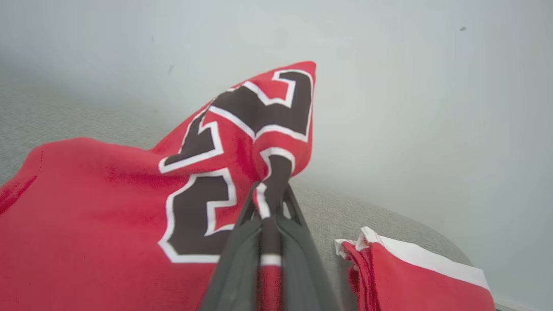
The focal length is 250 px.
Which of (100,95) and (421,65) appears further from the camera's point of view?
(100,95)

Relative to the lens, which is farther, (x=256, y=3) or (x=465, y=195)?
(x=465, y=195)

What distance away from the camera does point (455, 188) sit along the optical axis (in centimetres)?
43.9

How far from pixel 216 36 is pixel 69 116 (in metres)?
0.233

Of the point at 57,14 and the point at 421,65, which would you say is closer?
the point at 421,65

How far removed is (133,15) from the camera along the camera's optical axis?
414mm

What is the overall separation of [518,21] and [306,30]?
0.881ft

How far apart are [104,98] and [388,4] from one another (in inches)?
20.48

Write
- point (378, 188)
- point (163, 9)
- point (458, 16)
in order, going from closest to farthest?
point (458, 16)
point (163, 9)
point (378, 188)

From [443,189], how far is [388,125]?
0.168 metres

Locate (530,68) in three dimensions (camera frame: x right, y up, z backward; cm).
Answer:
(34.3, 11.8, -32.8)

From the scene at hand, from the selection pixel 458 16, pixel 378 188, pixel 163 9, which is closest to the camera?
pixel 458 16

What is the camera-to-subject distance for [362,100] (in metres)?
0.401

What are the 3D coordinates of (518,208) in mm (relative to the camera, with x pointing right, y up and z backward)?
(446, -96, -429)

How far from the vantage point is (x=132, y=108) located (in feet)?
1.649

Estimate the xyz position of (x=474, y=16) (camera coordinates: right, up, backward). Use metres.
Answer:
(0.250, 0.176, -0.318)

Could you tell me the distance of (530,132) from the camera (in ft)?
1.199

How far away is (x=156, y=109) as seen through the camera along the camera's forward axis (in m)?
0.492

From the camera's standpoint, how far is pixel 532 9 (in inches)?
11.78

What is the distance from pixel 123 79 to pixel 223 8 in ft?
0.773

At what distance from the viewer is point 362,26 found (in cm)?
35.4

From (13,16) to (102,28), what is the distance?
0.193 metres

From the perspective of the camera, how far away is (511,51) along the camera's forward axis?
0.325 meters
